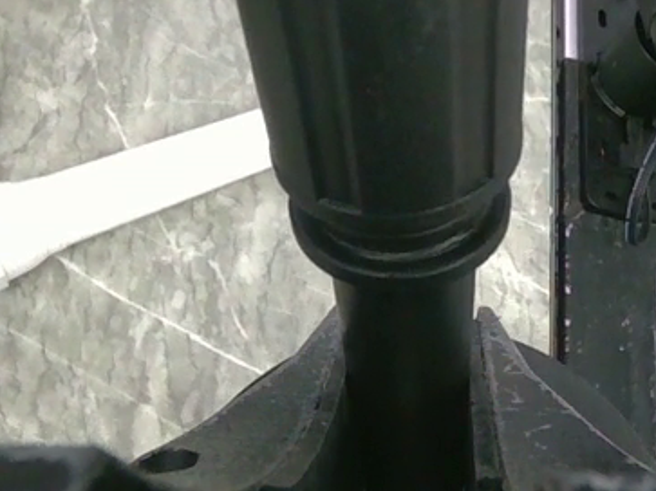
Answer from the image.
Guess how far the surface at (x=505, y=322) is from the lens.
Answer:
Approximately 17.2 in.
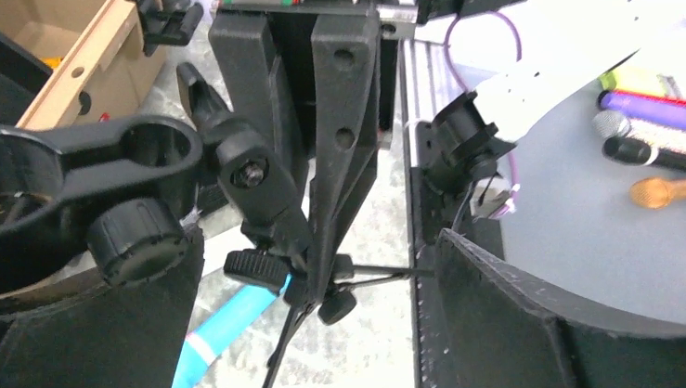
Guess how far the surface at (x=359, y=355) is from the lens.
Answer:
Approximately 17.4 in.
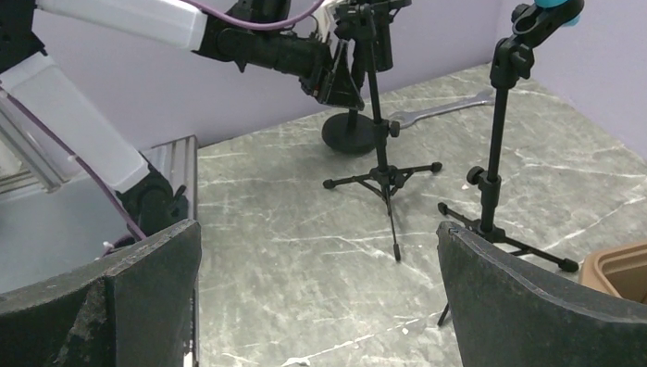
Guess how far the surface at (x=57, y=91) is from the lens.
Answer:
Approximately 17.7 in.
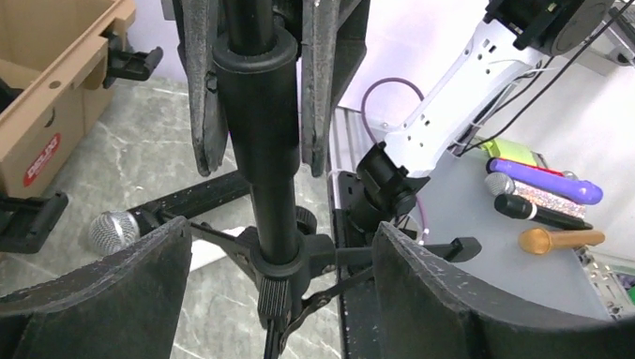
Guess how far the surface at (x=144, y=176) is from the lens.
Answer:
Approximately 21.8 in.
